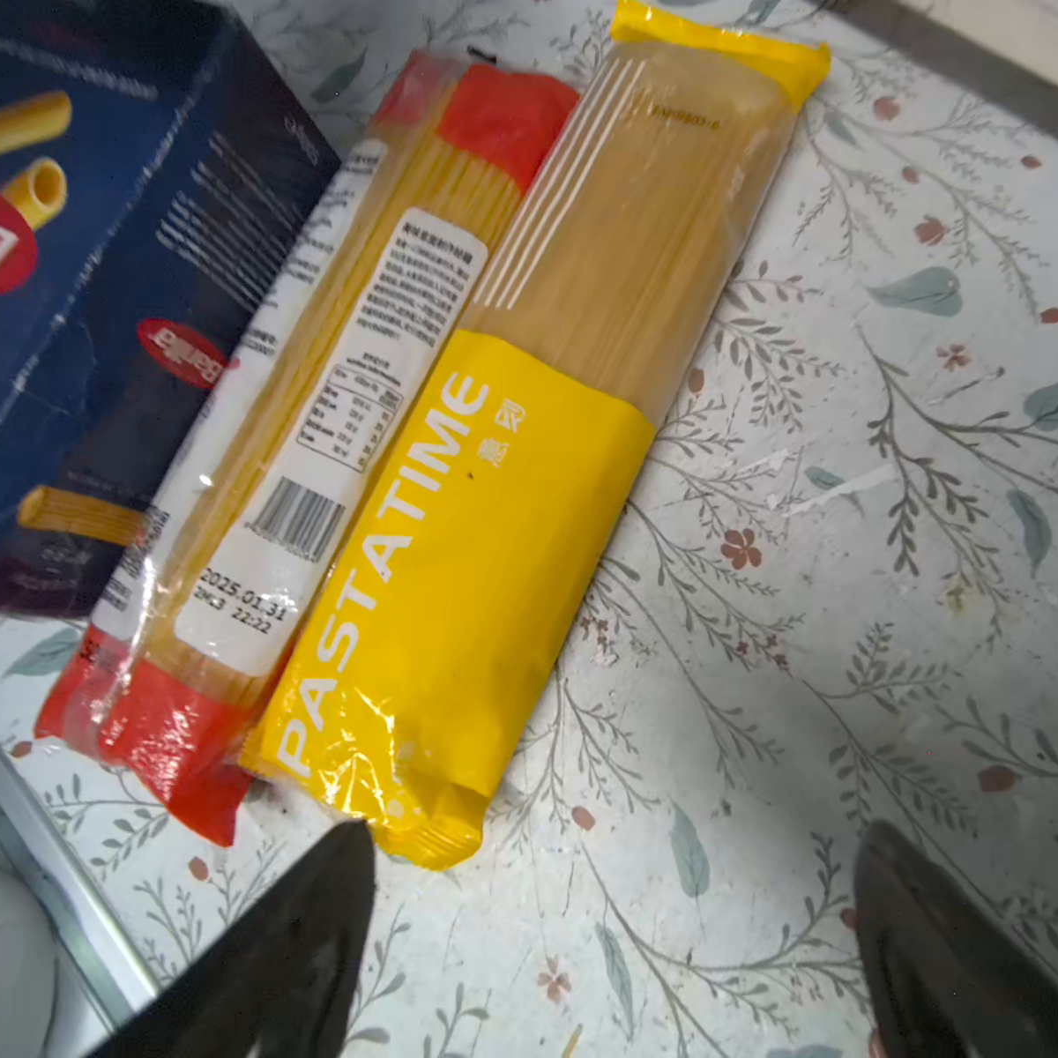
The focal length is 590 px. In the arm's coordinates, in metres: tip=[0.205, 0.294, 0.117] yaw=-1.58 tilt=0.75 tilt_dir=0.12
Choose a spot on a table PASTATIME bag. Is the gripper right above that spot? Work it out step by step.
Table PASTATIME bag: at (495, 513)
Going straight down, the gripper lands at: (645, 773)
Offset right in the image ≈ -0.045 m
Offset up in the image ≈ 0.077 m
Image right, in the arm's axes = (cos(yaw), sin(yaw)) = (cos(-1.58), sin(-1.58)) = (-0.009, -1.000)
Image up, in the arm's axes = (-sin(yaw), cos(yaw)) = (1.000, -0.009)
Move = offset right × image right + offset up × image up = -0.045 × (-0.009, -1.000) + 0.077 × (1.000, -0.009) = (0.077, 0.044) m
Goal = tip + move = (0.205, 0.294) + (0.077, 0.044) = (0.282, 0.338) m
Distance to move = √(0.077² + 0.044²) = 0.089 m
Lined up (within 0.02 m)? 0.089 ≥ 0.02, so no
